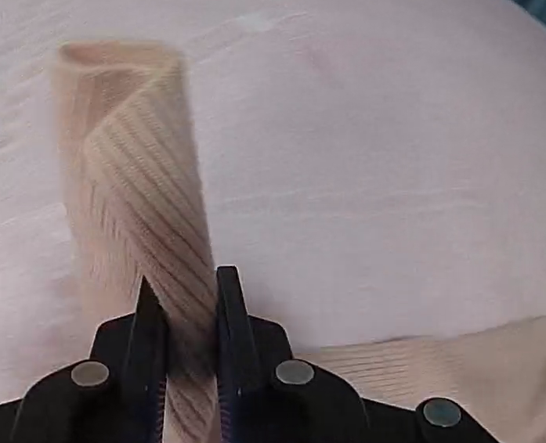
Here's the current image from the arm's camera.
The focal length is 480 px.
<question>Work out how far point (1, 319) is from the camera's viewpoint. Reply in plain English.</question>
<answer>Point (1, 319) appears at a camera distance of 17.8cm.</answer>
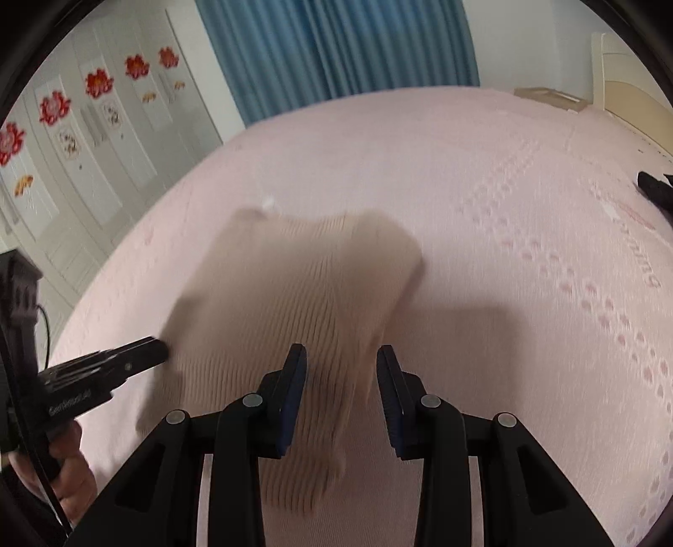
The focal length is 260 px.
<question>Work out how far point (368, 118) is from the camera's viewpoint. Reply in plain English.</question>
<answer>Point (368, 118) appears at a camera distance of 64.6cm.</answer>
